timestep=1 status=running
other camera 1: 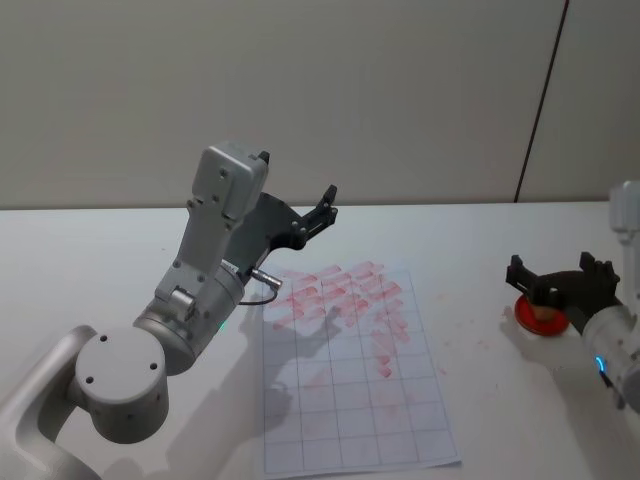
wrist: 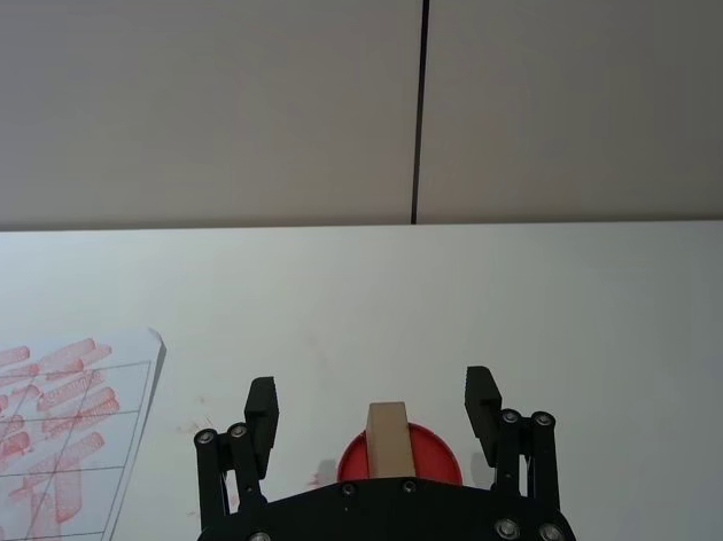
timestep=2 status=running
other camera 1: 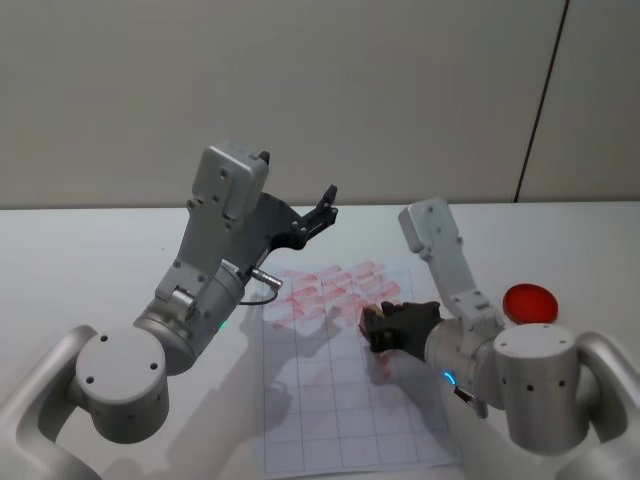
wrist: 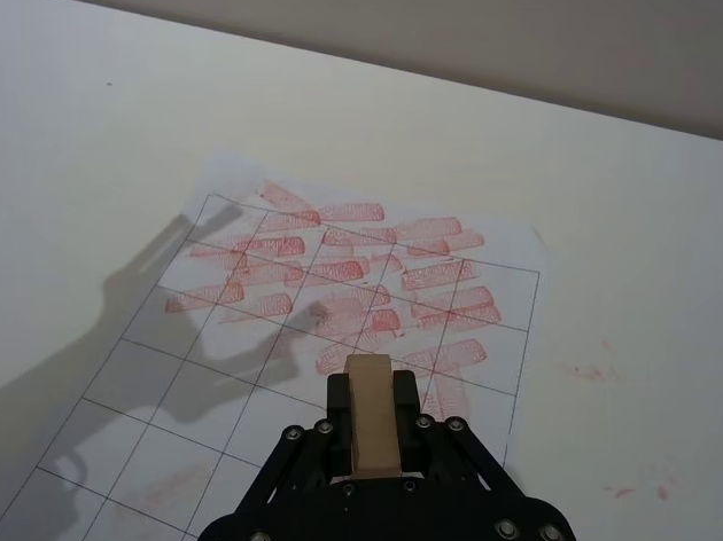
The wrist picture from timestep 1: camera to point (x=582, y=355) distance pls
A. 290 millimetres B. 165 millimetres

A

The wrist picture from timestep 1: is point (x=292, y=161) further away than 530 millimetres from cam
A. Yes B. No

B

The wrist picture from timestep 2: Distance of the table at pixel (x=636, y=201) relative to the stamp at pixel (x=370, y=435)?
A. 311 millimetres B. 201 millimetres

B

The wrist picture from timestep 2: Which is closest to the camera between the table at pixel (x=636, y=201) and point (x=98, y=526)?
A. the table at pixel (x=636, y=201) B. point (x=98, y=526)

B

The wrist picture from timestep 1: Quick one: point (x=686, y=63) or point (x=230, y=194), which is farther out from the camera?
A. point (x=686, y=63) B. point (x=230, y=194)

B

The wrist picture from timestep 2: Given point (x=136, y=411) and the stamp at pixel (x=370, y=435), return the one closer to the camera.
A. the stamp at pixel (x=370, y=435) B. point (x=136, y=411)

A

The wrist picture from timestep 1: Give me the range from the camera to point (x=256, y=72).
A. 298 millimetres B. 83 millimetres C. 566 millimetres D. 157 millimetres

A

